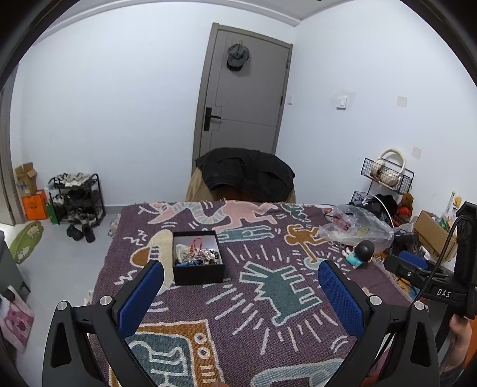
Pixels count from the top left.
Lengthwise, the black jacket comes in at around 490 millimeters.
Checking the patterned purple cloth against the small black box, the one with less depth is the patterned purple cloth.
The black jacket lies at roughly 861 millimeters from the camera.
